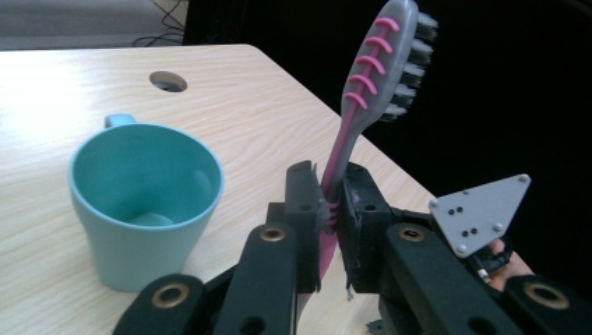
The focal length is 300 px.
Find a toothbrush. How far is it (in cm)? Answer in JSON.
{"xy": [386, 76], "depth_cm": 8.1}
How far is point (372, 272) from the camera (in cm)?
8.1
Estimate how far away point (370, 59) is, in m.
0.083
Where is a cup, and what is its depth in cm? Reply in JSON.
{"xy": [147, 175], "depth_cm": 23.7}
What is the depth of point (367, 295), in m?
0.316
